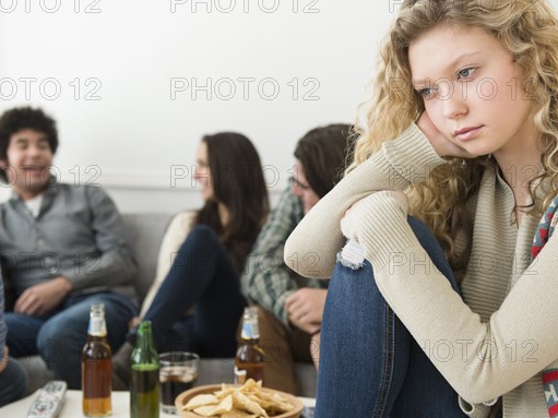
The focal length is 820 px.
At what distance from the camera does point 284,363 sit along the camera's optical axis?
220 cm

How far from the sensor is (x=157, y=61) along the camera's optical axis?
3.09m

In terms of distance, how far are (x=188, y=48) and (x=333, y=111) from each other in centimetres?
60

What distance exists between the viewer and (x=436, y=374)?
3.95ft

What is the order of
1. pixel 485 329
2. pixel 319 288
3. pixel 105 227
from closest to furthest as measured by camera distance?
pixel 485 329
pixel 319 288
pixel 105 227

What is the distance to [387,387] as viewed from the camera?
1.17 m

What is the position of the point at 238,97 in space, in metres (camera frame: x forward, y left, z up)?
(3.01, 0.15, 0.41)

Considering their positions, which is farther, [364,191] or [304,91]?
[304,91]

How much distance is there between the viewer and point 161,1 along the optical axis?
3.06 meters

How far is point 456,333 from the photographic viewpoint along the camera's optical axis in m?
1.12

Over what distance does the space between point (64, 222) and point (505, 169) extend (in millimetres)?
1862

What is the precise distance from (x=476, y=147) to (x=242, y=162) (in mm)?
1490

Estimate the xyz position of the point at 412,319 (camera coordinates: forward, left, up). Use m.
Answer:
(1.12, -0.18, -0.15)

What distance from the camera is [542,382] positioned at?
1.18m

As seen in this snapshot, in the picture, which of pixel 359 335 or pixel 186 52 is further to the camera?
pixel 186 52

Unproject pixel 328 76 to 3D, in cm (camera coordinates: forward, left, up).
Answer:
(292, -17, 47)

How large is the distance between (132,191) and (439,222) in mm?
1928

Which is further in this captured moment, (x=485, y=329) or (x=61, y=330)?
(x=61, y=330)

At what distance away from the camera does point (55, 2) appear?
3169 mm

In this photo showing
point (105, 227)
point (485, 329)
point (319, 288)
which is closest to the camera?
point (485, 329)

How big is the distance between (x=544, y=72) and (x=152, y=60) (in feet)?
6.78

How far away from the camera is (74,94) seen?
315 centimetres

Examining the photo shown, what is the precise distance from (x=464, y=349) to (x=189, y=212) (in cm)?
173
